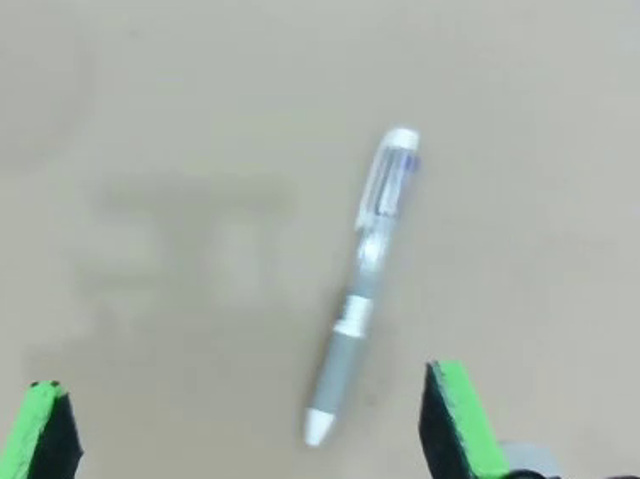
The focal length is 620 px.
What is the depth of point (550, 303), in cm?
28.0
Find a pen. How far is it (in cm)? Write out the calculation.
Pixel: (398, 153)
Edges: (310, 445), (405, 128)
Apparent span = sqrt((405 - 310)^2 + (445 - 128)^2) = 331 px
Actual span ≈ 14.9 cm
Depth = focal length * actual span / apparent span = 620 * 14.9 / 331 = 27.9 cm
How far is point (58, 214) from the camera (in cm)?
25.1
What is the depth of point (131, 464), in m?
0.254
